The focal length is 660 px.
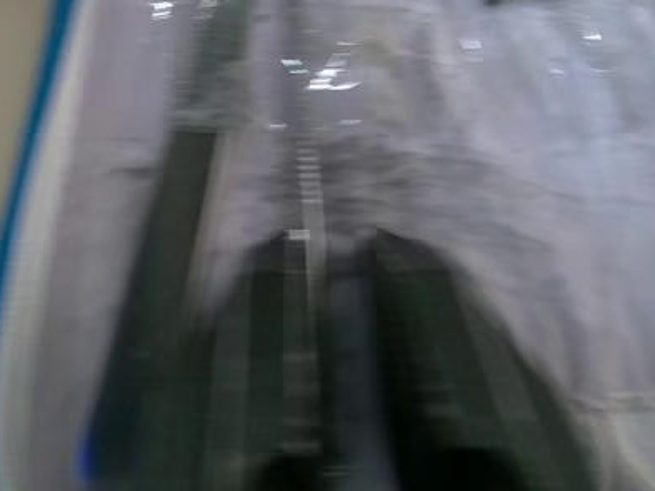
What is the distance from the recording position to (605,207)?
0.118 m

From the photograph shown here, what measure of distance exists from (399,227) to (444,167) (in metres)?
0.017

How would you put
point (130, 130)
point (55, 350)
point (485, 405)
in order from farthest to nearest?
point (130, 130) → point (55, 350) → point (485, 405)

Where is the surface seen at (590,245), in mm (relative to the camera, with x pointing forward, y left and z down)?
(113, -44, 0)

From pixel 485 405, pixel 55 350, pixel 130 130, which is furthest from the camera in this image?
pixel 130 130

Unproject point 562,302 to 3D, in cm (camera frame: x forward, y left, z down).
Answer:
(10.7, -3.7, 0.9)

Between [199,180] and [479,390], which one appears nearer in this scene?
[479,390]

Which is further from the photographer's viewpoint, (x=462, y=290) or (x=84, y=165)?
(x=84, y=165)

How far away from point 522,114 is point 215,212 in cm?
6.1

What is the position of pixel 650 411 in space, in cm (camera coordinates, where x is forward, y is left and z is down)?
(9.9, -4.6, 2.4)

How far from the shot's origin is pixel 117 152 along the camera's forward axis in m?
0.110

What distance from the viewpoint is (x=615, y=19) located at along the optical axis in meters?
0.139

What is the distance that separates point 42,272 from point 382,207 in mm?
55

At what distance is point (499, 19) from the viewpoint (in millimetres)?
136

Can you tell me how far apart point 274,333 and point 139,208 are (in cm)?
4.7

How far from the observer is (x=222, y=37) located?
0.410 feet

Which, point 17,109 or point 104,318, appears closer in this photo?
point 104,318

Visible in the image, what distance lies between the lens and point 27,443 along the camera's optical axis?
0.273ft

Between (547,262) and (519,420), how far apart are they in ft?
0.167

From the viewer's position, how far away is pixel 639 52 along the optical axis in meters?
0.136

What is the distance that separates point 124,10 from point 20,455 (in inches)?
3.33

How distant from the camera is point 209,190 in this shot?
0.105m

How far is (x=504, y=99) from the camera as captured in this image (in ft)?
0.413
